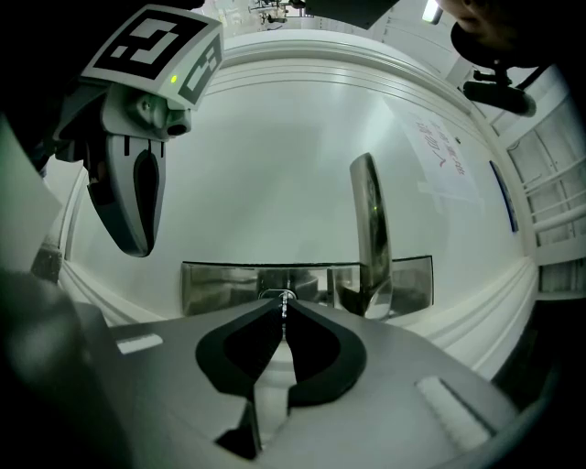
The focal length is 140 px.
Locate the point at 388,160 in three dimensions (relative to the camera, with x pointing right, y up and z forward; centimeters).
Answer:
(15.6, 11.4, 18.3)

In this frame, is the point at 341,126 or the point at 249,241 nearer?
the point at 249,241

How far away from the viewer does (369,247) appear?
0.09 metres

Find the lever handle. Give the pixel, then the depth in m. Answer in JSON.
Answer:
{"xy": [370, 233], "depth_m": 0.093}

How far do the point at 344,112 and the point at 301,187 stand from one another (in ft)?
0.65

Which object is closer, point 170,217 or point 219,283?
point 219,283

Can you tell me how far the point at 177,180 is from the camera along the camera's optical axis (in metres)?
0.18

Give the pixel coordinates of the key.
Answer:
[286,299]

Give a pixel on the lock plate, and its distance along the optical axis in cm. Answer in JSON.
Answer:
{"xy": [220, 286], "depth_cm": 13.9}

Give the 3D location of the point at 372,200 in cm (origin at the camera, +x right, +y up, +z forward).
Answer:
(6.0, 2.3, 9.4)

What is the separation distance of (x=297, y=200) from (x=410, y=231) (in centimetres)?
16.3

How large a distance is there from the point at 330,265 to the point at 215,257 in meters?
0.14

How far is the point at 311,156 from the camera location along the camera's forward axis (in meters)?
0.19

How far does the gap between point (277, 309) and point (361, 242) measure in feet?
0.27

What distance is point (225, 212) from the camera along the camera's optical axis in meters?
0.17

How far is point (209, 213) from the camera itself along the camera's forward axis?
17.0 centimetres

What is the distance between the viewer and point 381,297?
8.2cm

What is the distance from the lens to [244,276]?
142 mm

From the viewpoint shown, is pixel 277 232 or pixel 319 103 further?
pixel 319 103

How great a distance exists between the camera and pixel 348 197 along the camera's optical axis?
17.2 centimetres
